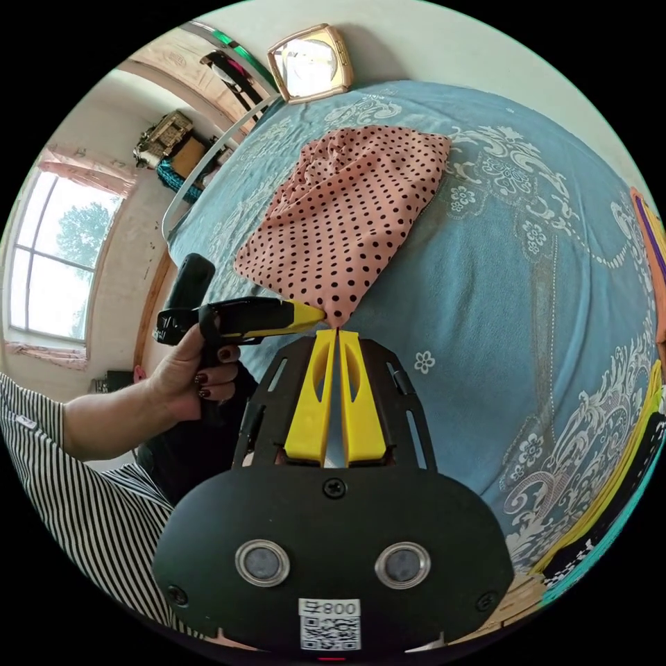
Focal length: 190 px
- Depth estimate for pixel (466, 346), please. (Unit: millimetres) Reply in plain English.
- 206 millimetres.
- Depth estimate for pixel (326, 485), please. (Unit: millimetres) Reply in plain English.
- 46 millimetres.
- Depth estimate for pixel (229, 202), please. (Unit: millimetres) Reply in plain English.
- 523 millimetres.
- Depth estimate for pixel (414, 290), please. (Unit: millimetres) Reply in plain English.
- 244 millimetres.
